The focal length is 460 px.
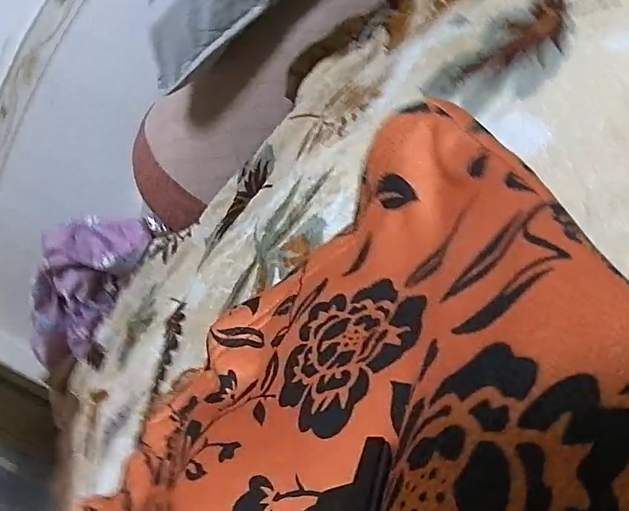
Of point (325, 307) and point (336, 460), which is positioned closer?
point (336, 460)

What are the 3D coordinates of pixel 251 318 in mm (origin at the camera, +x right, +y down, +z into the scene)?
(-37, 36, 265)

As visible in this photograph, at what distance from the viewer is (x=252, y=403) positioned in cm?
20.9

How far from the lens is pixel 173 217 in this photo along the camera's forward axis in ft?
2.444

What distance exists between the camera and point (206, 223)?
65.0 cm

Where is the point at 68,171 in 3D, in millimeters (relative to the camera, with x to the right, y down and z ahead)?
(-604, -217, 980)

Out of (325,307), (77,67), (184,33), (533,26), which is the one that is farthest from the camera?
(77,67)

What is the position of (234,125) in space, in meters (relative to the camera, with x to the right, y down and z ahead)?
(-0.123, -0.191, 0.651)

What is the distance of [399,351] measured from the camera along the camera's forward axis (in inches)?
5.83

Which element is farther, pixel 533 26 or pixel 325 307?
pixel 533 26

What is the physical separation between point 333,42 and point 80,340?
2.225 feet

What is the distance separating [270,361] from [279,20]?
519mm

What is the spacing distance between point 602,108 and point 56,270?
2.751 feet

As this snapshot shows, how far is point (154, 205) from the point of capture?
0.765 m

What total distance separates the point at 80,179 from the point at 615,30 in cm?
108.3

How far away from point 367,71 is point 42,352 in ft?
2.624

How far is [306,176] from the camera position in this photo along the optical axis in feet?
1.359

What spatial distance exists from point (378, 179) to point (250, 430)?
13.3cm

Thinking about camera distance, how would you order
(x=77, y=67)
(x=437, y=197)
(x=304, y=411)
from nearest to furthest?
(x=304, y=411)
(x=437, y=197)
(x=77, y=67)

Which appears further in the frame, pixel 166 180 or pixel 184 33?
pixel 166 180

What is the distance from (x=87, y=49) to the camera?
839 mm

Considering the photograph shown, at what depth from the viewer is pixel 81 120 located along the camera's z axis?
0.920 m

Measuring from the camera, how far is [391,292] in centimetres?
17.9
